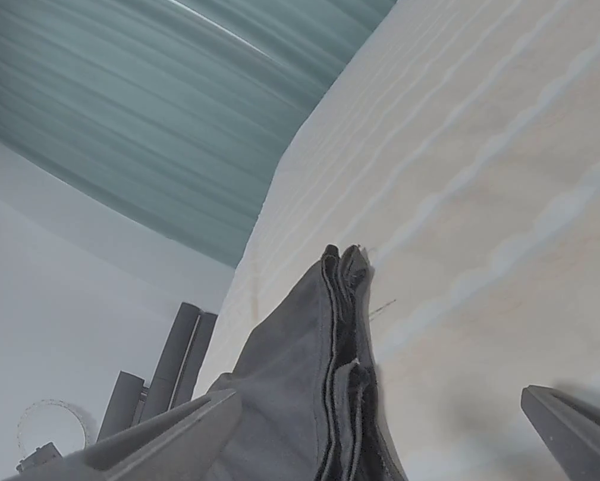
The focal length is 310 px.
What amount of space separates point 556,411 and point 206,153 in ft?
6.855

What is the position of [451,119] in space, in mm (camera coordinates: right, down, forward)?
(120, -101, 221)

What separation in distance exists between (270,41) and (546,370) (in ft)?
5.685

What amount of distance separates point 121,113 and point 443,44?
2085mm

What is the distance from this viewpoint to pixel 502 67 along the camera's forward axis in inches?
7.17

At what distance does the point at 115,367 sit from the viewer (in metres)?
2.015

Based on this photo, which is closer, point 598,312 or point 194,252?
point 598,312

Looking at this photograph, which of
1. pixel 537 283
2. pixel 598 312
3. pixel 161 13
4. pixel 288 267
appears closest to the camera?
pixel 598 312

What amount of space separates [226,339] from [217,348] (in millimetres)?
59

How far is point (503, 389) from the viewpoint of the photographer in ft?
0.310

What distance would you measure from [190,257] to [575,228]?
2.616 metres

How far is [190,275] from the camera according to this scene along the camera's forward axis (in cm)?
242.7

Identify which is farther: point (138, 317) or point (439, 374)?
point (138, 317)

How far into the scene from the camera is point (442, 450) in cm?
10.6

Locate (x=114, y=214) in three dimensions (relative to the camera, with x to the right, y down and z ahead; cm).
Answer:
(-149.1, -20.6, 236.0)

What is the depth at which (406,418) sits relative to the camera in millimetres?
134

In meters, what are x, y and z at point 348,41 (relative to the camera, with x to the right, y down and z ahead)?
(0.199, -0.995, 1.370)

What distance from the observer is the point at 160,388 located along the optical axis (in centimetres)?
186.5

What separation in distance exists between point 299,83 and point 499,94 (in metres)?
1.575

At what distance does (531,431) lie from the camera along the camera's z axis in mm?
76

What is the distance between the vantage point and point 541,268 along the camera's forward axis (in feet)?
0.330

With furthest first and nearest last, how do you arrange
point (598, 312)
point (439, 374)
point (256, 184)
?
point (256, 184) → point (439, 374) → point (598, 312)

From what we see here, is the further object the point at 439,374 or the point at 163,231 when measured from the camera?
the point at 163,231
